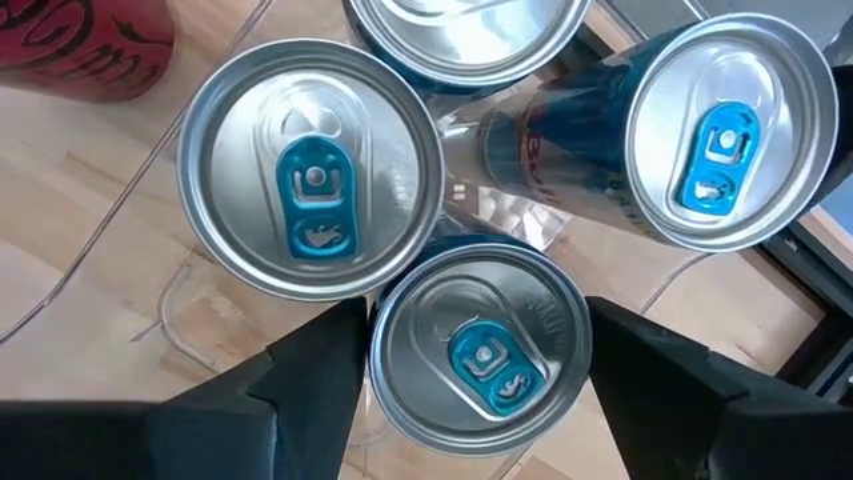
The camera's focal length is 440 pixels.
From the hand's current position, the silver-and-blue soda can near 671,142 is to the right.
